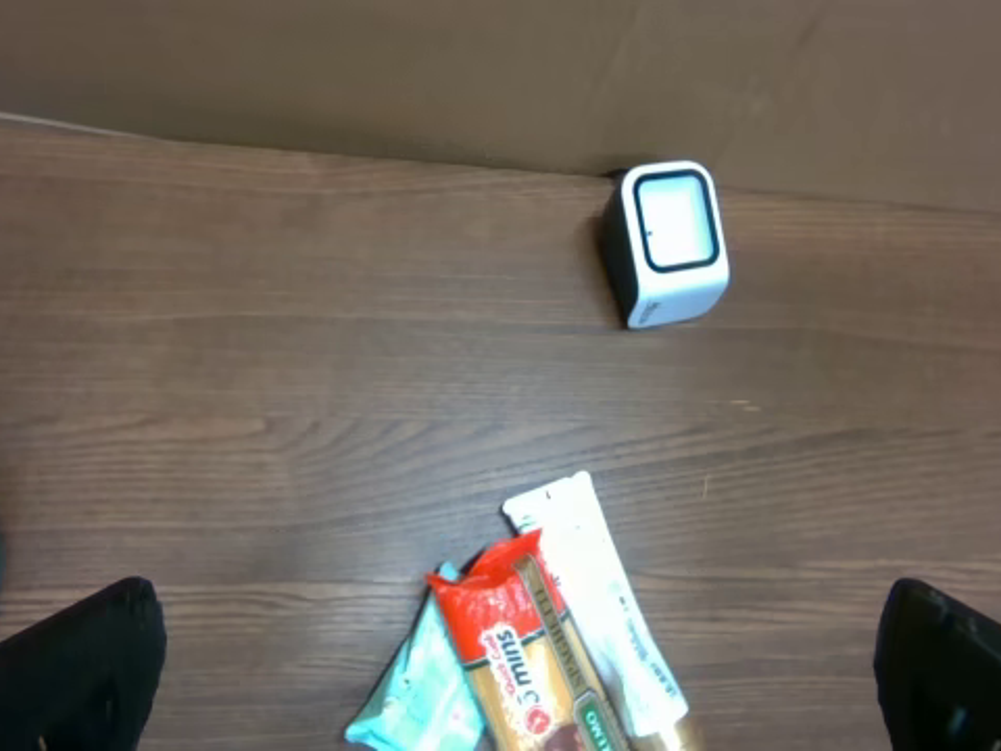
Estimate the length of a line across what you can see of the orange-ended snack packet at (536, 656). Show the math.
True span ≈ 8.0 cm
Edges: (470, 684), (578, 639)
Span in the image = √((578 - 470)² + (684 - 639)²) = 117 px
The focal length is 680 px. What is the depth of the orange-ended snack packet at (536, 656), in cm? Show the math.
Distance from the camera = focal length · true span / span in the image = 680 · 8.0 / 117 = 46.5 cm
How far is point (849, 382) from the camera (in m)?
0.65
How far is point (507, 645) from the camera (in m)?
0.46
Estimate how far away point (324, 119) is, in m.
0.60
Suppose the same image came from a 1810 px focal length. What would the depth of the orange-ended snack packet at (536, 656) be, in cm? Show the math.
Distance from the camera = focal length · true span / span in the image = 1810 · 8.0 / 117 = 123.8 cm
